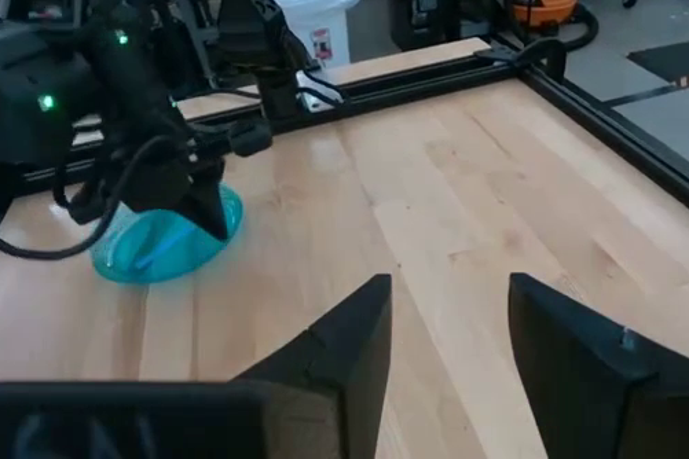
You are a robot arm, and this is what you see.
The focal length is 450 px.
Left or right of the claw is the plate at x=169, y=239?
left
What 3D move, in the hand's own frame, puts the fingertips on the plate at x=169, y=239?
left 248 mm, down 126 mm, forward 315 mm
